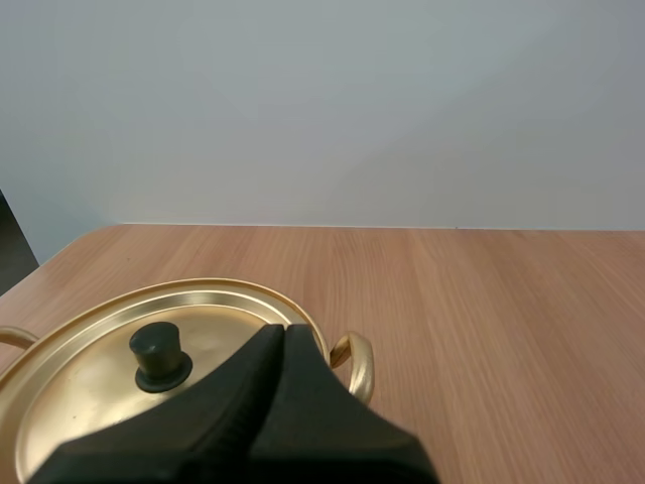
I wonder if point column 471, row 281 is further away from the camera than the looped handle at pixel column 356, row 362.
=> yes
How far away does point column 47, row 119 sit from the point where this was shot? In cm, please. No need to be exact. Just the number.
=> 46
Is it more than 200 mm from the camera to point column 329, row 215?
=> yes
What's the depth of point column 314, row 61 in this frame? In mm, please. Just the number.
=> 406
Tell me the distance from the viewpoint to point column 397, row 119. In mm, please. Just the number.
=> 433
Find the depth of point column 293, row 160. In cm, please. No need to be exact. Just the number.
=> 47
